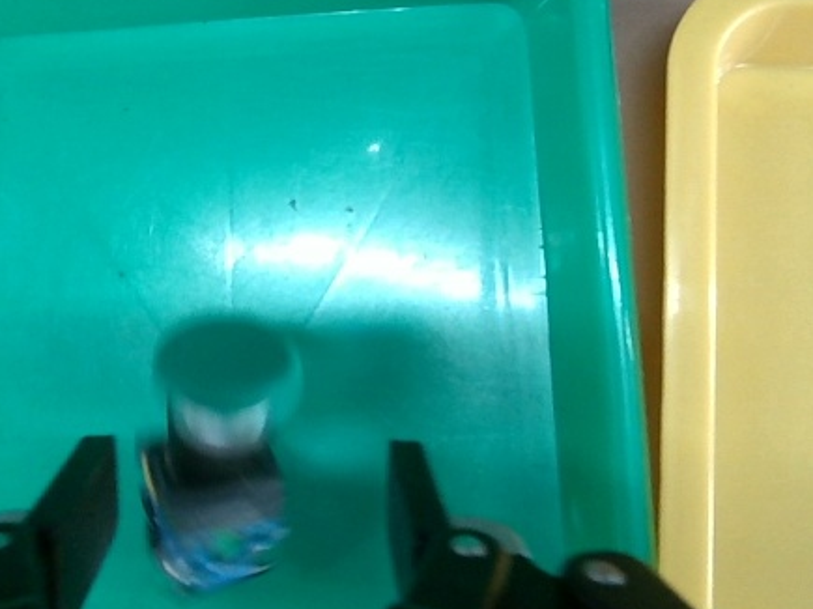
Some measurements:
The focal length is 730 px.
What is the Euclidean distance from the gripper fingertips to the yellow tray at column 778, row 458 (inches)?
~7in
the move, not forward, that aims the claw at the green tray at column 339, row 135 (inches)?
right 1in / up 3in
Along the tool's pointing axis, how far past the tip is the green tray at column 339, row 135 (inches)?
~4in
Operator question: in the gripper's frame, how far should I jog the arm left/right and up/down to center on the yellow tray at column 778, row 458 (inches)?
right 6in / down 1in
